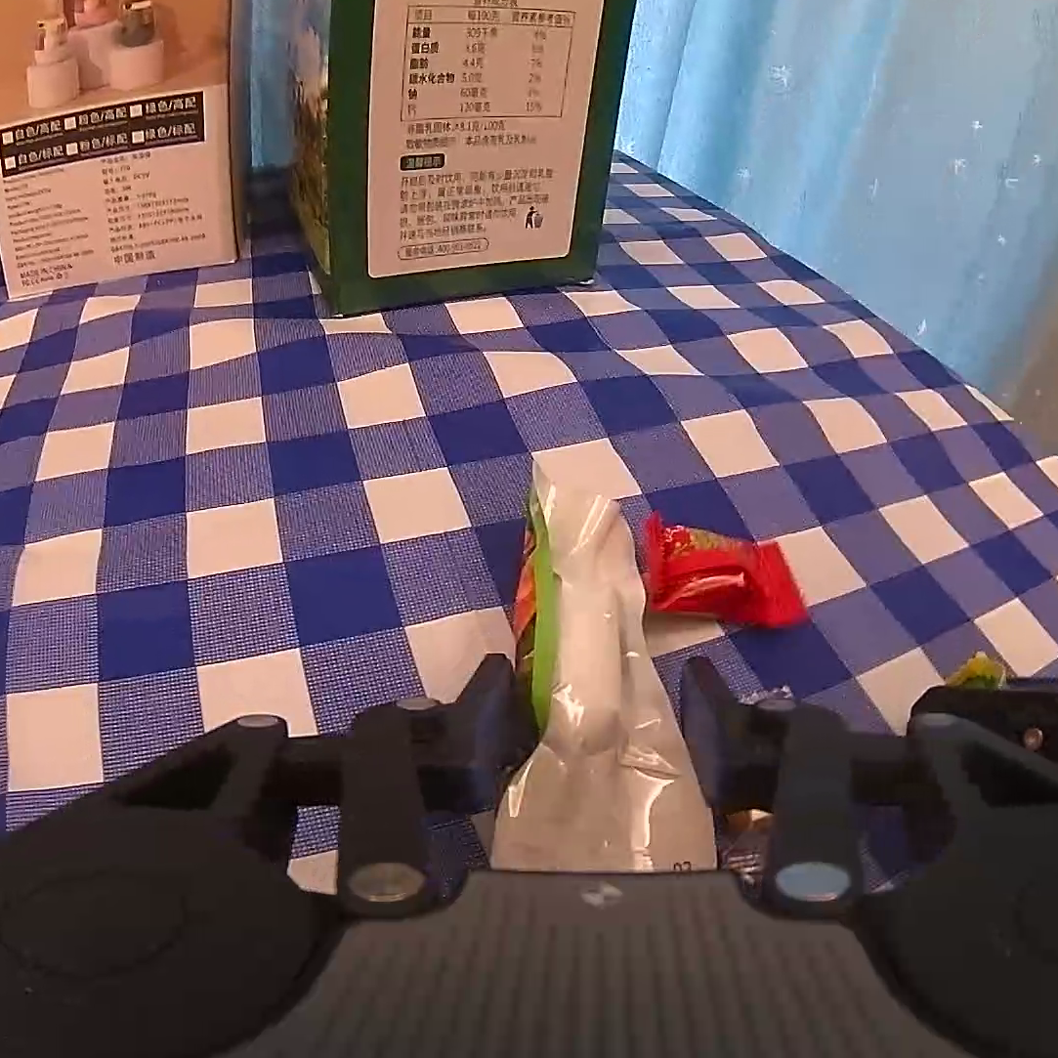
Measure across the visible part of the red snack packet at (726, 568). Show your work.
Physical size ≈ 2.2 cm
Edge pixels: (718, 618), (731, 538)
Size in the image = √((731 − 718)² + (618 − 538)²) = 81 px
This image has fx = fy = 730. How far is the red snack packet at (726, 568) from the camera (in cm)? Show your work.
Distance from the camera = focal length × physical size / size in the image = 730 × 2.2 / 81 = 19.8 cm
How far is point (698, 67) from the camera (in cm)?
57.5
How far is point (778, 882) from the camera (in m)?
0.059
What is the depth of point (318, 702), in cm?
16.0
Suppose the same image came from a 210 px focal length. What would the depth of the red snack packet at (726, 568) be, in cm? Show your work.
Distance from the camera = focal length × physical size / size in the image = 210 × 2.2 / 81 = 5.7 cm
